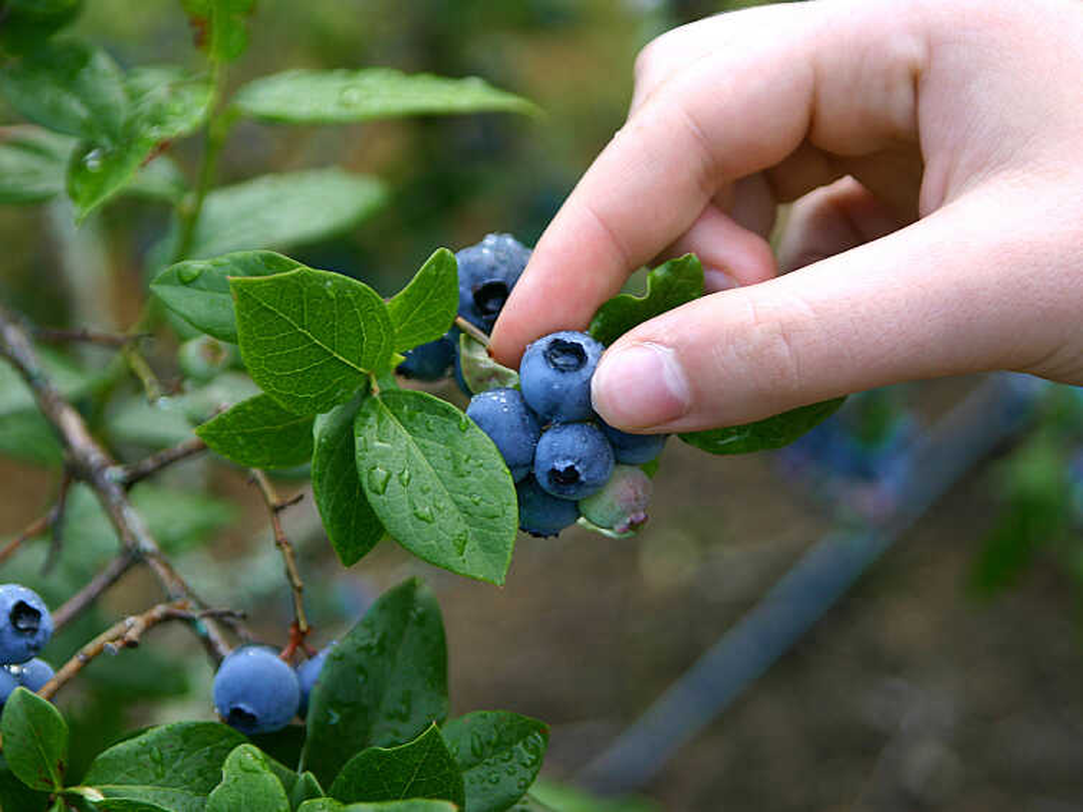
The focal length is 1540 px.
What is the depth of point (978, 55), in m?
0.25
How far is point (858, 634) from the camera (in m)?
0.59
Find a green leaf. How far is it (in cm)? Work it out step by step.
Location: (366, 97)
Endpoints: (234, 99), (533, 105)
Size in the image = sqrt((533 - 234)^2 + (105 - 99)^2) = 299 px
Actual size: about 5.2 cm
Depth = focal length * actual size / size in the image = 1540 * 5.2 / 299 = 26.8 cm
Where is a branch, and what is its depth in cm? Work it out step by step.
Location: (125, 638)
Endpoints: (38, 691), (229, 610)
Size in the image = sqrt((229 - 38)^2 + (691 - 610)^2) = 207 px
Actual size: about 2.9 cm
Depth = focal length * actual size / size in the image = 1540 * 2.9 / 207 = 21.6 cm
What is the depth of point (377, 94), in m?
0.27
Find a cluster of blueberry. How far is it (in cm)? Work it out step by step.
Location: (545, 410)
Endpoints: (456, 255), (616, 531)
Size in the image = sqrt((616 - 456)^2 + (531 - 255)^2) = 319 px
Actual size: about 4.5 cm
Depth = focal length * actual size / size in the image = 1540 * 4.5 / 319 = 21.7 cm
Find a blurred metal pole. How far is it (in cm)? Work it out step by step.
Location: (810, 589)
Endpoints: (591, 788), (1030, 378)
Size in the image = sqrt((1030 - 591)^2 + (788 - 378)^2) = 601 px
Actual size: about 23.4 cm
Depth = focal length * actual size / size in the image = 1540 * 23.4 / 601 = 60.0 cm
